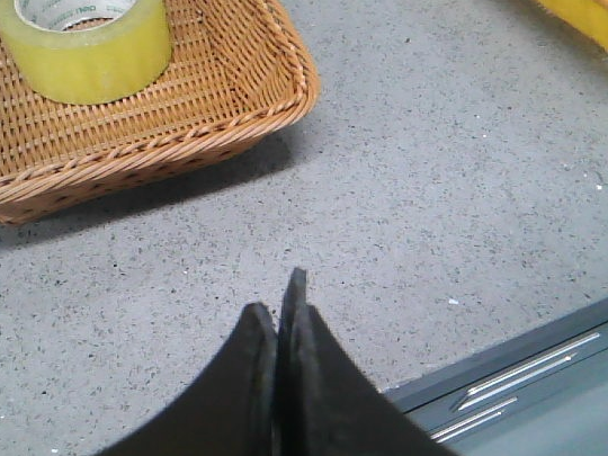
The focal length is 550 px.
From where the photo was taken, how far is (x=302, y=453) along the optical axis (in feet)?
0.239

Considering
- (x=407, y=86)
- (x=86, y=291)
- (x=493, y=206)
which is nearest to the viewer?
(x=86, y=291)

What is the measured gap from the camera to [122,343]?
30.4 cm

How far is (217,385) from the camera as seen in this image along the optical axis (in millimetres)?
80

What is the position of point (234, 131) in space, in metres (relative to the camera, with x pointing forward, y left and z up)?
(0.303, 0.038, 0.053)

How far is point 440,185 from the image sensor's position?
37.0 cm

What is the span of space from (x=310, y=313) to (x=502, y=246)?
10.62 inches

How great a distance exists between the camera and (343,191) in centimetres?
36.5

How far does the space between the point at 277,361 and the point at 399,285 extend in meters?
0.232

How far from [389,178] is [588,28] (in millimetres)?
193

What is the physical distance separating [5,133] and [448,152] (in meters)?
0.303

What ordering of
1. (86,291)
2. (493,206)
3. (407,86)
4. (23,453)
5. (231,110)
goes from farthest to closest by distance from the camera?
1. (407,86)
2. (231,110)
3. (493,206)
4. (86,291)
5. (23,453)

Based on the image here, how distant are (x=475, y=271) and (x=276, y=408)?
0.261 meters

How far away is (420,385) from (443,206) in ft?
0.386

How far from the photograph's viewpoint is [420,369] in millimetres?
302

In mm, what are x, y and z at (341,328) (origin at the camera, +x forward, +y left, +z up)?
(314, -21, -57)

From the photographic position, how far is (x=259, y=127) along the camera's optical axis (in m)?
0.307

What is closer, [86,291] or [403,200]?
[86,291]

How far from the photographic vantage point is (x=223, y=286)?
1.067 ft

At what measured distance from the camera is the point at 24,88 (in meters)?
0.390

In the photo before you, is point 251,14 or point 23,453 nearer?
point 23,453

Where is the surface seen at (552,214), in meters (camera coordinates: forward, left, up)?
(0.360, -0.158, 0.009)

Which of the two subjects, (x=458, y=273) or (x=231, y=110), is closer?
(x=458, y=273)
